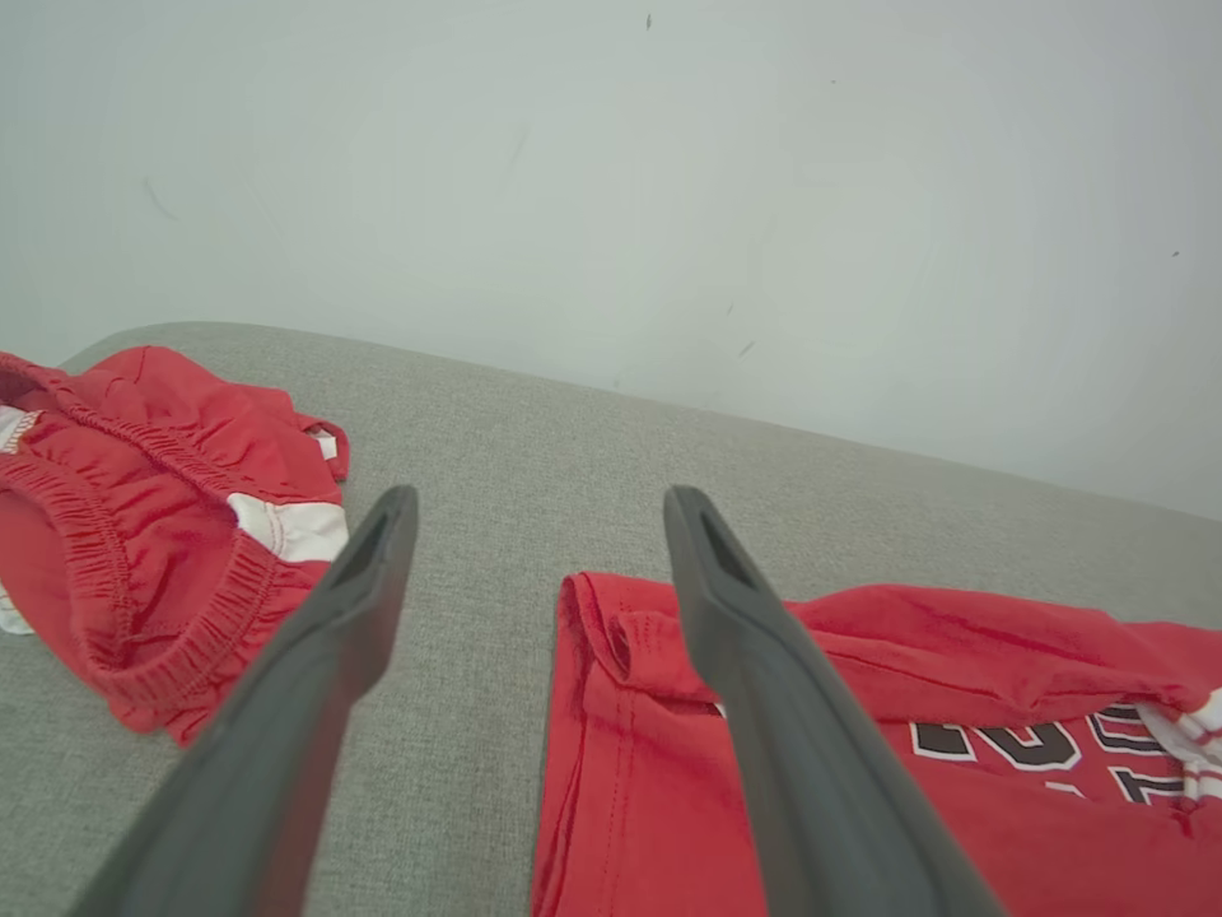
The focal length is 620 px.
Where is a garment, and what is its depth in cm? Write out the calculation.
Location: (130, 479)
Endpoints: (0, 625), (202, 368)
Size in the image = sqrt((202 - 0)^2 + (625 - 368)^2) = 327 px
Physical size: about 12.8 cm
Depth = focal length * physical size / size in the image = 620 * 12.8 / 327 = 24.3 cm
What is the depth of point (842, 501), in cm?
36.8
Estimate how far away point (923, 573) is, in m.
0.32
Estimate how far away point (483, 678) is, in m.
0.22
